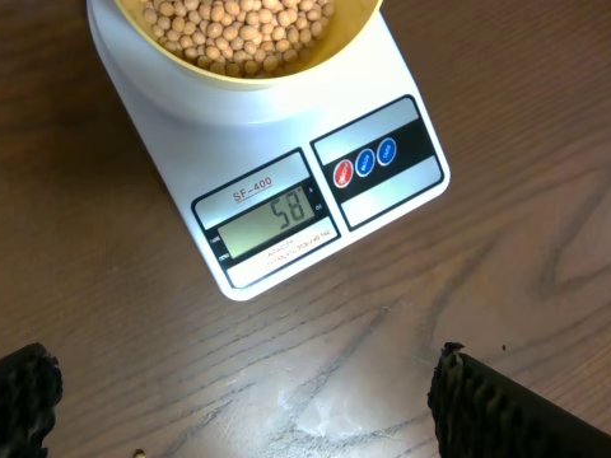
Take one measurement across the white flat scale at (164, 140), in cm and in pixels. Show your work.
True size ~ 15.1 cm
Edges: (152, 158), (392, 38)
Apparent size = sqrt((392 - 152)**2 + (158 - 38)**2) = 268 px
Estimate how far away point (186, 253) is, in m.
0.237
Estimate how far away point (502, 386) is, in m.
0.078
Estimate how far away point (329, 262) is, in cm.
24.8
